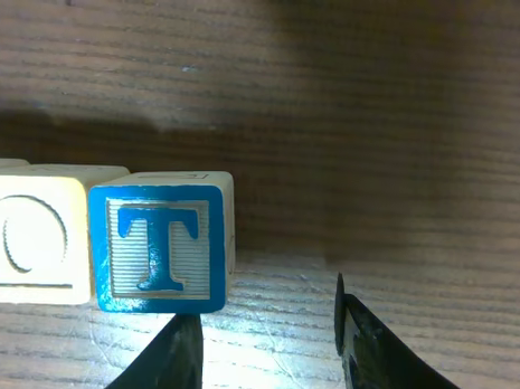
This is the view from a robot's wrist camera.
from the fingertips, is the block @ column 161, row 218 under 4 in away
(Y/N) Y
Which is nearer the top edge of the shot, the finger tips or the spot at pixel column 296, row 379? the finger tips
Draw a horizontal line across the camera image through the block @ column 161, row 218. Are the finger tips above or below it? below
